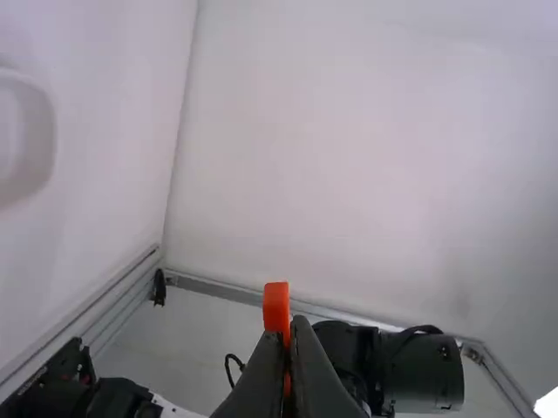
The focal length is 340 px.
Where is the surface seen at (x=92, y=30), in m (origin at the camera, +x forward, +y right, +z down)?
(0.481, -0.276, -0.260)

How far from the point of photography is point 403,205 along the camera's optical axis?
93.9 cm

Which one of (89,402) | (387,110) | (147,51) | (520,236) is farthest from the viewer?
(520,236)

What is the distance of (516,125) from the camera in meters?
0.876

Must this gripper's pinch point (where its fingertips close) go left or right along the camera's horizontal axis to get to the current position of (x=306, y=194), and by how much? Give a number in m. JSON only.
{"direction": "right", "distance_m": 0.054}

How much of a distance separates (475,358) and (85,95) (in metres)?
1.186

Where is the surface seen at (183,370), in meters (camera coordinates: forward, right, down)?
(0.874, -0.266, 0.409)

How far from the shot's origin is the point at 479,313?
1014mm

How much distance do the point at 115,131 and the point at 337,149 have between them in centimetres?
53.7

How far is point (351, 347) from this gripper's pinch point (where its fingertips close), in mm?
208

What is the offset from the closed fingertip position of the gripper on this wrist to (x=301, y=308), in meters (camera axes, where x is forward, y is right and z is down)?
(0.901, 0.042, 0.248)

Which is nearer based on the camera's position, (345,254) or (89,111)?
(89,111)

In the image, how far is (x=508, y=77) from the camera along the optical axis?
84.7 centimetres

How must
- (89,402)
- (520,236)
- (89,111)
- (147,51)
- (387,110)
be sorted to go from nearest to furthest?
1. (89,402)
2. (89,111)
3. (147,51)
4. (387,110)
5. (520,236)

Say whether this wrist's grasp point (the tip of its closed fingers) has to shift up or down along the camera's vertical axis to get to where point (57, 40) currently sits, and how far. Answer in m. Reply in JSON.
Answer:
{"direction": "up", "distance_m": 0.249}

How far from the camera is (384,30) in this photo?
829 mm

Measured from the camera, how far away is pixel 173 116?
862 millimetres

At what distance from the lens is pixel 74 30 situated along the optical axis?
0.446m

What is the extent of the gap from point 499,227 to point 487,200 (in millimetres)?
88

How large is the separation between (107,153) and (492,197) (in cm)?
94.0

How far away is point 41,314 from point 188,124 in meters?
0.567

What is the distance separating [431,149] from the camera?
0.898 m

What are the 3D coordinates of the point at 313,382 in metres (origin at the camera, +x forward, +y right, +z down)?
(0.060, 0.005, 0.030)

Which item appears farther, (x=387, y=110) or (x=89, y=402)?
(x=387, y=110)

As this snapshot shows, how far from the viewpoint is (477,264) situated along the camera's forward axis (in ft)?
3.199

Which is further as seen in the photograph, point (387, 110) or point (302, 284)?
point (302, 284)

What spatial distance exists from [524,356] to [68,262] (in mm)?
1248
